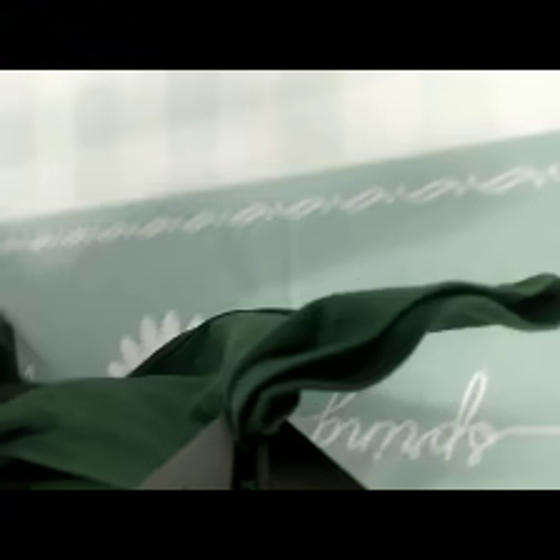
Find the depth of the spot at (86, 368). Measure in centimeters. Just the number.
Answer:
40.7
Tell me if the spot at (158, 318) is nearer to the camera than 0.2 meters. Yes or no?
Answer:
No.
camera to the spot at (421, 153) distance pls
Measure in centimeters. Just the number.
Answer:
29.1
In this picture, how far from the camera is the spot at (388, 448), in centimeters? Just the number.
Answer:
30.6
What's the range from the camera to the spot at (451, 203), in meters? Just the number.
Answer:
0.285
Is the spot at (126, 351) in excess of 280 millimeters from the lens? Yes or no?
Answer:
Yes.
